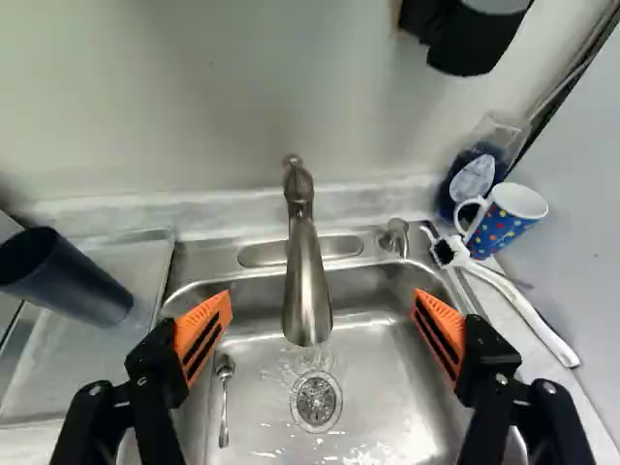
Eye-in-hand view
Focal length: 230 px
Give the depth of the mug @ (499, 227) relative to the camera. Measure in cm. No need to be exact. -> The depth is 41 cm.
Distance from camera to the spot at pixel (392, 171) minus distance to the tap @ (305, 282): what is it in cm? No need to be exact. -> It's 28 cm deeper.
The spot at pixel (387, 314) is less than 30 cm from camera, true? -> no
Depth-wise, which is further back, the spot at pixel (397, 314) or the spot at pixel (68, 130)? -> The spot at pixel (397, 314) lies farther out.
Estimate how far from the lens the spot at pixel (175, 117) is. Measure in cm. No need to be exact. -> 35 cm, roughly.
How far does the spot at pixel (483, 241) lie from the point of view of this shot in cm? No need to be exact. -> I'd estimate 45 cm.
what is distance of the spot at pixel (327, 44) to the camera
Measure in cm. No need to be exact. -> 31 cm from the camera.
